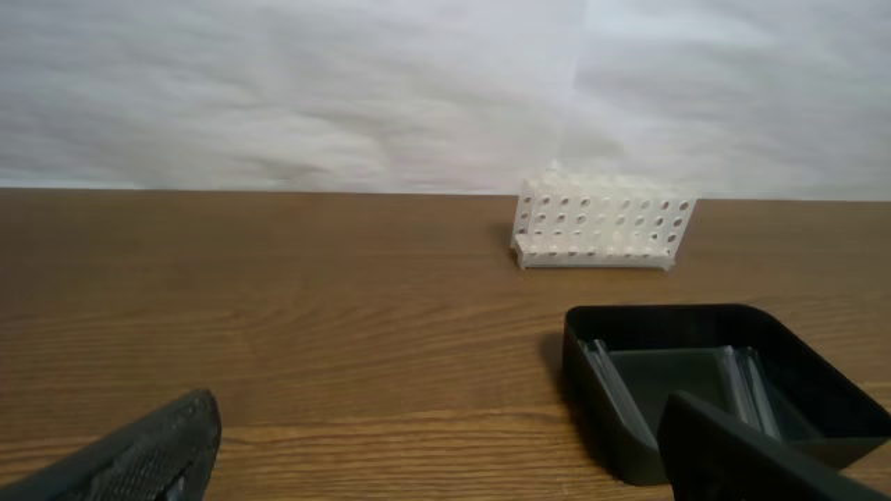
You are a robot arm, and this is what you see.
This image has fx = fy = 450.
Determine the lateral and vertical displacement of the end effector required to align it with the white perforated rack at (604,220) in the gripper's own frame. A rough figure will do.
It's 17 centimeters to the right and 11 centimeters down in the gripper's frame.
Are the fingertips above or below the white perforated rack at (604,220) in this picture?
In the picture, the fingertips are below the white perforated rack at (604,220).
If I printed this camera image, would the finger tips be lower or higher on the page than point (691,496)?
The finger tips are higher in the camera image.
